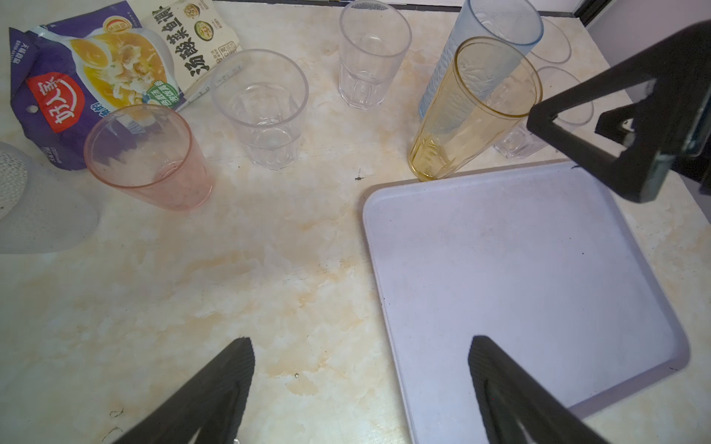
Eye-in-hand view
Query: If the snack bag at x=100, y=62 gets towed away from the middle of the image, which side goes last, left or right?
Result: Right.
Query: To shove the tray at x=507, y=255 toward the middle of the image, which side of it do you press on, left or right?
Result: Right.
